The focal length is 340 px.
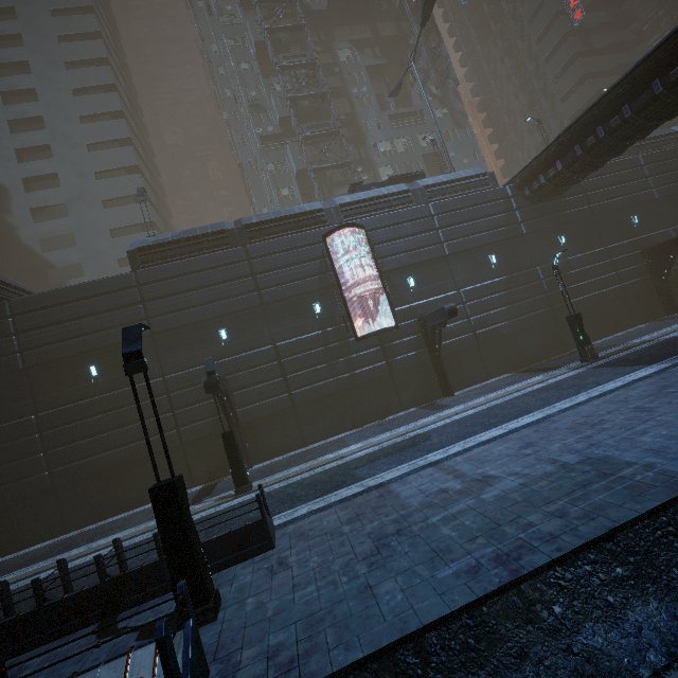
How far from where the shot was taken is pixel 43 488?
1620cm

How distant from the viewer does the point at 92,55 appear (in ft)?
112

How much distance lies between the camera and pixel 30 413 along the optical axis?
16.8 metres

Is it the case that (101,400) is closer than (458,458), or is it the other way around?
(458,458)

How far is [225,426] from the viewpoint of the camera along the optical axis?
18.0 meters

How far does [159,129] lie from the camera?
66.4 m

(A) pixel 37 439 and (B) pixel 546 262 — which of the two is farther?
(B) pixel 546 262

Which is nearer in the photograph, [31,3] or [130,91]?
[31,3]

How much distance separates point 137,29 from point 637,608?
106225 millimetres

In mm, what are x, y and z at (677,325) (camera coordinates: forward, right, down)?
(19031, 19002, -743)

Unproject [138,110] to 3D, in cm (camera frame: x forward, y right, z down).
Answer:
(4300, -2546, -2896)

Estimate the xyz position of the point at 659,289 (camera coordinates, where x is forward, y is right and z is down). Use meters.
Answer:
(23.83, 22.53, -3.46)

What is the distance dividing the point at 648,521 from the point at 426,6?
32081mm

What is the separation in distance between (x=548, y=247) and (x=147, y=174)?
39.4 metres

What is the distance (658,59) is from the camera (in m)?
14.9

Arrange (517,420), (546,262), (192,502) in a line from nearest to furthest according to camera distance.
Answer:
(517,420) → (192,502) → (546,262)

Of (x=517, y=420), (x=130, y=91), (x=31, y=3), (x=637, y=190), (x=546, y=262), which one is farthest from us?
(x=130, y=91)

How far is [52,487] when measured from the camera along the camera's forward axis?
54.0 feet

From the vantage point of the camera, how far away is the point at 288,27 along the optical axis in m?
35.5

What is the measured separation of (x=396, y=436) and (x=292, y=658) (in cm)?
1045

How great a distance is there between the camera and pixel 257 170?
38.6 meters

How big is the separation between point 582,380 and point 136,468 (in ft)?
69.1

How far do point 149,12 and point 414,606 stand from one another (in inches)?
4357
